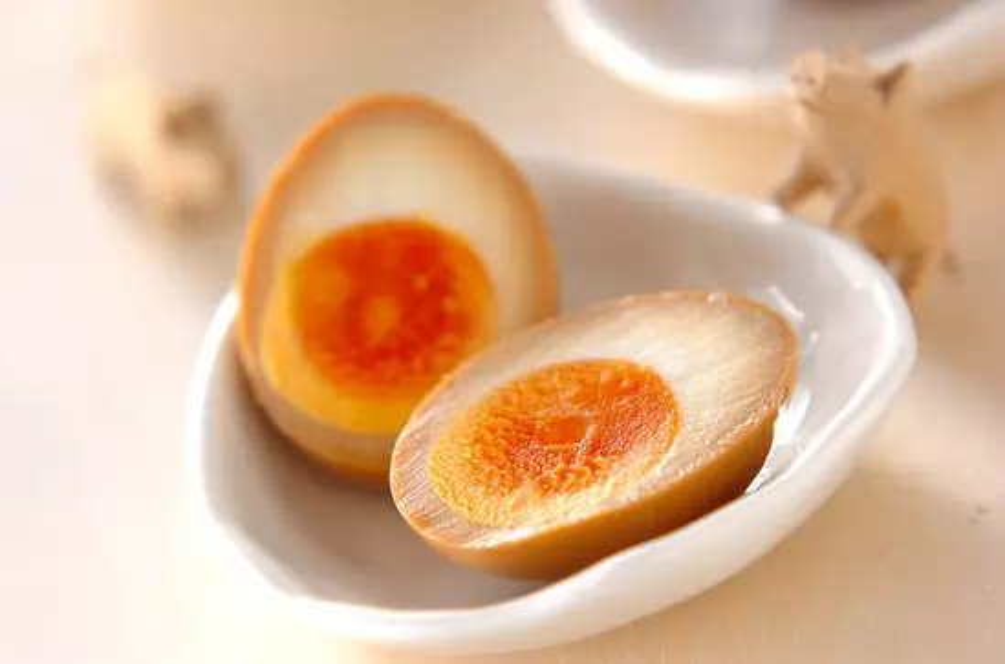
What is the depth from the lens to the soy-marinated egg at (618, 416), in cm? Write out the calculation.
Edge pixels: (393, 502), (796, 333)
Actual span across the view ≈ 5.5 cm
Span in the image = √((796 − 393)² + (502 − 333)²) = 437 px
Focal length ≈ 4090 px
Distance = focal length × actual span ÷ span in the image = 4090 × 5.5 ÷ 437 = 51.5 cm
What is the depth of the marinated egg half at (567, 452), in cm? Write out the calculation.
Edge pixels: (394, 504), (796, 334)
Actual span across the view ≈ 5.5 cm
Span in the image = √((796 − 394)² + (504 − 334)²) = 436 px
Distance = focal length × actual span ÷ span in the image = 4090 × 5.5 ÷ 436 = 51.6 cm
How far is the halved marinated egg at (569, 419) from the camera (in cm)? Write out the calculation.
Edge pixels: (399, 513), (797, 342)
Actual span across the view ≈ 5.5 cm
Span in the image = √((797 − 399)² + (513 − 342)²) = 433 px
Distance = focal length × actual span ÷ span in the image = 4090 × 5.5 ÷ 433 = 52.0 cm
